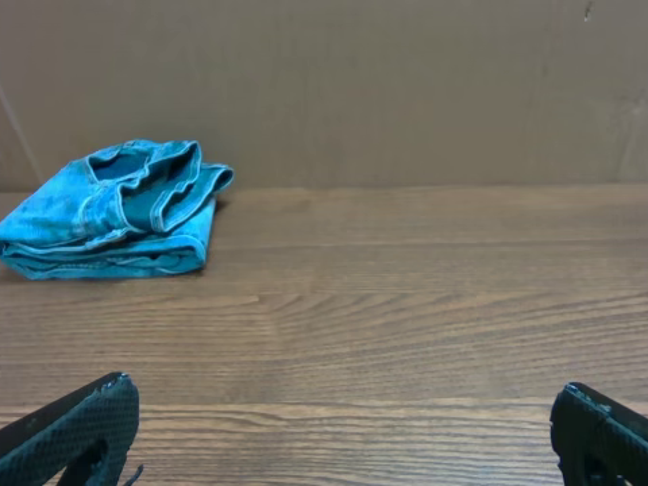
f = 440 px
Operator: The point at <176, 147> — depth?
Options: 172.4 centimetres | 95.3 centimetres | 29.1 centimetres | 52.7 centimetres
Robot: 52.7 centimetres
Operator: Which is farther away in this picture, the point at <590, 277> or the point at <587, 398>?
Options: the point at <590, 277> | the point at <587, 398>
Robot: the point at <590, 277>
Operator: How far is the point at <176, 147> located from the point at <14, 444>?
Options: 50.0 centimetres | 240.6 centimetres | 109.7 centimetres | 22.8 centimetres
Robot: 50.0 centimetres
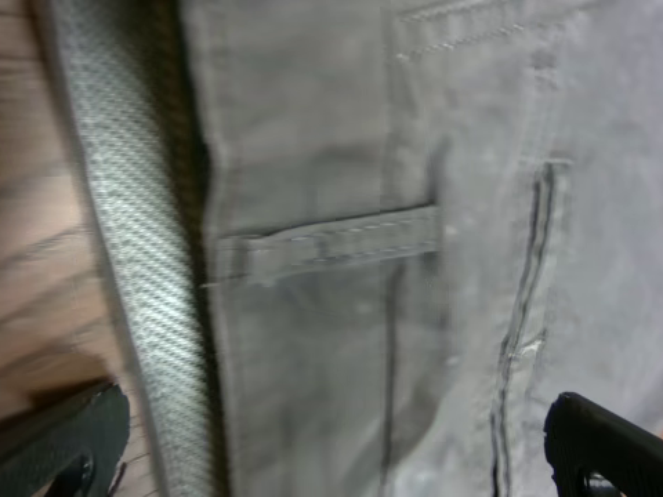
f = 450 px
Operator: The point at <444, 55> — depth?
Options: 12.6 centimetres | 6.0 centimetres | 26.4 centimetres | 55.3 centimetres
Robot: 12.6 centimetres
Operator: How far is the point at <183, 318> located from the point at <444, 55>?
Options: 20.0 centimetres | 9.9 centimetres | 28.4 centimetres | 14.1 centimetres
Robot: 9.9 centimetres
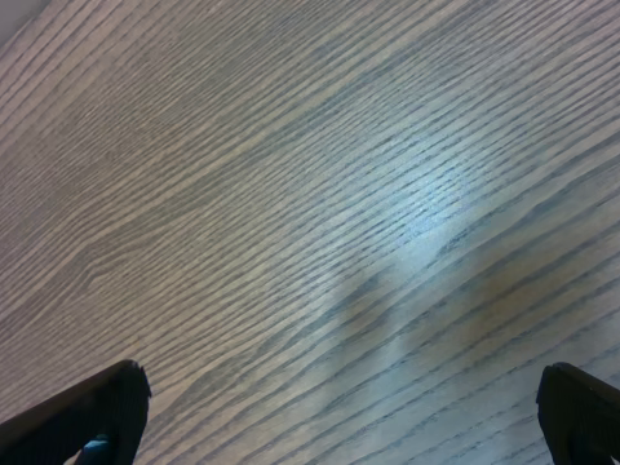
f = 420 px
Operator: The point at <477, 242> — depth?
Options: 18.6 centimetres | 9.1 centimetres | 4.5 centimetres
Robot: 18.6 centimetres
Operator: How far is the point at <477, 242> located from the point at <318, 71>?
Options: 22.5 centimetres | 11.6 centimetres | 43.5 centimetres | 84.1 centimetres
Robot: 11.6 centimetres
